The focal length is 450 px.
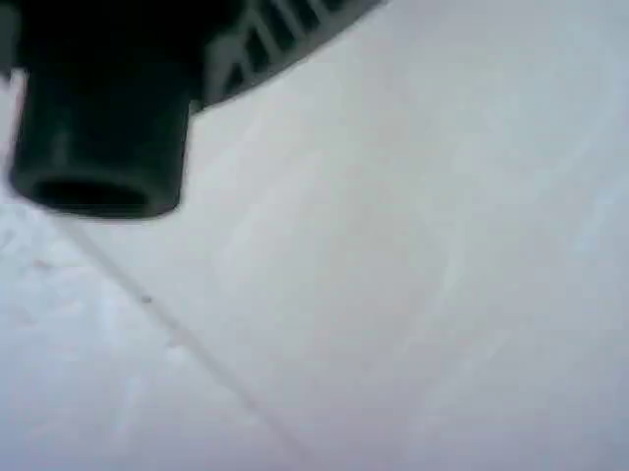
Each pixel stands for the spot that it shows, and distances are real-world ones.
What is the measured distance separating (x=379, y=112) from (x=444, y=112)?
38mm

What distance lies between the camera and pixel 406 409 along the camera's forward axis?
0.275 metres

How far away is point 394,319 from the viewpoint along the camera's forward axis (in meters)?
0.271

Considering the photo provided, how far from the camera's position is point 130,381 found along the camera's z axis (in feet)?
0.910

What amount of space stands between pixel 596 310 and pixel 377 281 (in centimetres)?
13.1

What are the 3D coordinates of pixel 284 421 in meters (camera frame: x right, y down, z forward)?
(-0.015, 0.119, 0.277)

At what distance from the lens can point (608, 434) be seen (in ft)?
0.894

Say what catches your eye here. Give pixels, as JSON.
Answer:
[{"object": "black sleeve", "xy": [99, 129]}]

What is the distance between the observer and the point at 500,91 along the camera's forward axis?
25.9 centimetres

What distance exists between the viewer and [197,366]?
0.276 metres

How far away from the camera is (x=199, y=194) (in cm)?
26.8

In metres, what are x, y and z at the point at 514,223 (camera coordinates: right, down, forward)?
(0.121, -0.003, 0.264)

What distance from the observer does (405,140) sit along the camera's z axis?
0.263 meters

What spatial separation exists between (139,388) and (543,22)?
323 millimetres

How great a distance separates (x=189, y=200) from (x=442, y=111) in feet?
0.521
